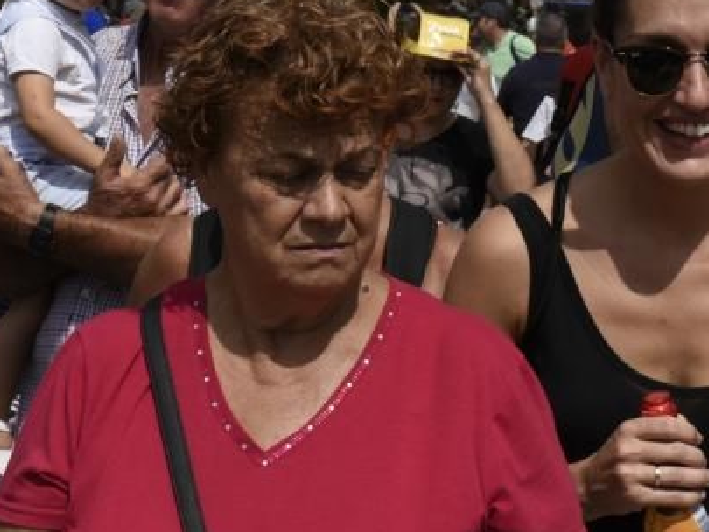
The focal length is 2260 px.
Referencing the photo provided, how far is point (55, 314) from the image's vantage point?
14.0 ft

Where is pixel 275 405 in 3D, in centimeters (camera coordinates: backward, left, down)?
(-260, 9, 16)

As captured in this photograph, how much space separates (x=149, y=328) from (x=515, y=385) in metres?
0.43

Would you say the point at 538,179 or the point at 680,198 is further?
the point at 538,179

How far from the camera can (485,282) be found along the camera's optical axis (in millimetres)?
3123

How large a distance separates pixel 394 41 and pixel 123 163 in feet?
4.38

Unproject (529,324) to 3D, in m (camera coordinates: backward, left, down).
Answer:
(-3.14, -0.24, 0.08)

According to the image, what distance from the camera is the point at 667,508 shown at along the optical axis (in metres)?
2.95

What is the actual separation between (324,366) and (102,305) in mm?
1660

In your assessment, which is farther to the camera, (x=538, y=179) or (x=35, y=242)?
(x=538, y=179)

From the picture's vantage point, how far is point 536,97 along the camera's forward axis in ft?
35.1

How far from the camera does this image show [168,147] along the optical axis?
279 cm

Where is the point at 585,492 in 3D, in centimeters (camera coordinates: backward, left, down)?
(-298, -30, 29)

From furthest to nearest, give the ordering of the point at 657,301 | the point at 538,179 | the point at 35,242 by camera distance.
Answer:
the point at 538,179 > the point at 35,242 > the point at 657,301

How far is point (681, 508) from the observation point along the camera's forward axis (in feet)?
9.71

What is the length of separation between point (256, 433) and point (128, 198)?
4.56ft

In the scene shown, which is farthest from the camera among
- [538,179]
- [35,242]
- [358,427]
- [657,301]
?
[538,179]

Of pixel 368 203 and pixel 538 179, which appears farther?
pixel 538 179

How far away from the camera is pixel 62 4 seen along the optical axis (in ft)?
16.2

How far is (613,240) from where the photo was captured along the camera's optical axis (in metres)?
3.17

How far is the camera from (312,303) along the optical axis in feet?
8.63

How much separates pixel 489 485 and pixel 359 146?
424mm

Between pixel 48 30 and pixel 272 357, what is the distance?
7.69 ft
